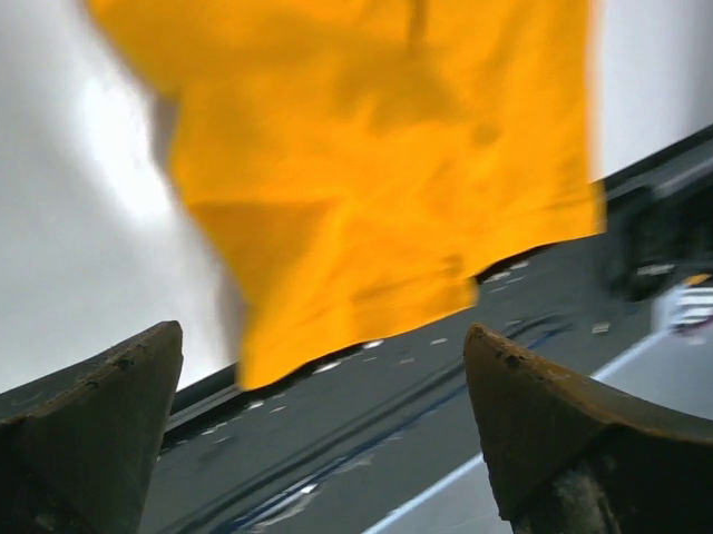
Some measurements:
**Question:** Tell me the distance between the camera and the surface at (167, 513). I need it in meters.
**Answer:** 0.217

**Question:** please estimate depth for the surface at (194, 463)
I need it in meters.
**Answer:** 0.216

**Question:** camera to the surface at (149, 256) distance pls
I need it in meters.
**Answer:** 0.181

